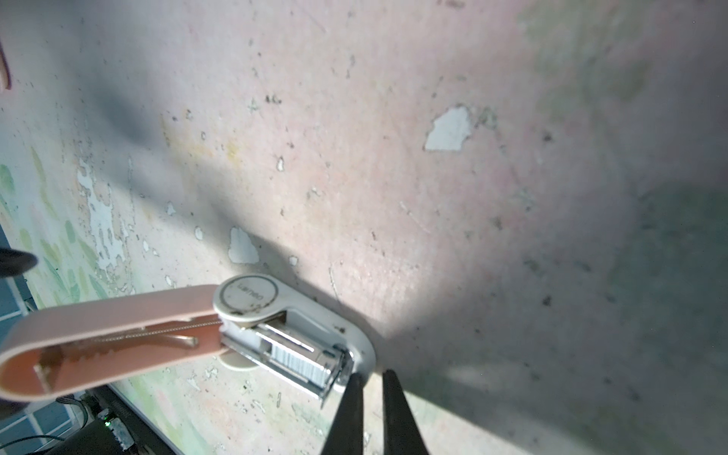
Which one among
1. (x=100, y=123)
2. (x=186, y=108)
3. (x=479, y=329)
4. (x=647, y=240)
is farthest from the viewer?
(x=100, y=123)

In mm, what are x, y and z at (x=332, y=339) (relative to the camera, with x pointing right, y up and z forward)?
(-14, -35, 94)

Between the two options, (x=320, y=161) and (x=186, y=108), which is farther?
(x=186, y=108)

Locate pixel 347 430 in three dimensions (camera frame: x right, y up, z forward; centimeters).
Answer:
(-0.6, -4.7, 6.7)

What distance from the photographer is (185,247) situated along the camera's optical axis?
5.56 inches

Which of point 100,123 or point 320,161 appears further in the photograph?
point 100,123

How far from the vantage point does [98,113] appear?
0.143 meters

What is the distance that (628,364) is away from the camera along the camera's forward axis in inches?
2.48

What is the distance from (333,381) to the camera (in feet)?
0.294

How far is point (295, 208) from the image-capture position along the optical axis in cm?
9.7

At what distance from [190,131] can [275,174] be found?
5.0cm

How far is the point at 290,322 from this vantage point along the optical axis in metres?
0.097

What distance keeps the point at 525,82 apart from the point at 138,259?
0.755 ft

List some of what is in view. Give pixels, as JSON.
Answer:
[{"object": "stapler", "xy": [252, 293]}]

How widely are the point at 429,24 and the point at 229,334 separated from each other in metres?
0.113

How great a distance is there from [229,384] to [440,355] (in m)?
0.148

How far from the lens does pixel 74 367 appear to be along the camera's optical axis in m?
0.074

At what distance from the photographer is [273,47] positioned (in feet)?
0.269
